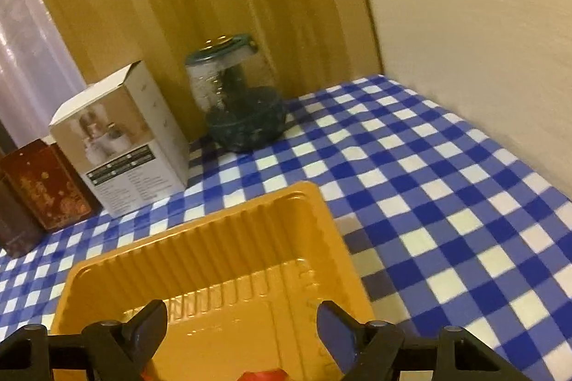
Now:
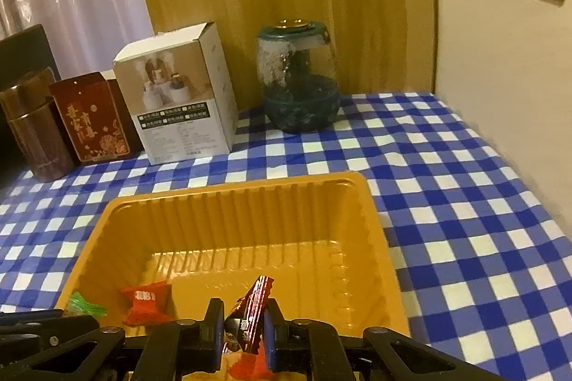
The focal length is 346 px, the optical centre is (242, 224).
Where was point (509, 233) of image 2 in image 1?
[490, 200]
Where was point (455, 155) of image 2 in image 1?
[416, 131]
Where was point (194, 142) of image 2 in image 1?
[147, 186]
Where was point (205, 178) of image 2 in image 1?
[165, 221]
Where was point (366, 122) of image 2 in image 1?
[318, 122]
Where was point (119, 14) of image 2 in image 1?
[64, 71]
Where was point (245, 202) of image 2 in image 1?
[199, 241]
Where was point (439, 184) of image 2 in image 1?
[405, 167]
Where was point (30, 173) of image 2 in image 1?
[3, 251]
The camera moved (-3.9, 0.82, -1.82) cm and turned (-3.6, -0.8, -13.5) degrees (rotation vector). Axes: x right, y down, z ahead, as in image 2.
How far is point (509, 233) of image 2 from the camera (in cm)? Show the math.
Match in image 1: (490, 200)
Lens distortion: too large to triangulate
Estimated depth ≈ 29.6 cm
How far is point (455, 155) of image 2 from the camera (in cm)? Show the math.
Match in image 1: (416, 131)
Lens distortion: too large to triangulate
Estimated depth ≈ 41.3 cm
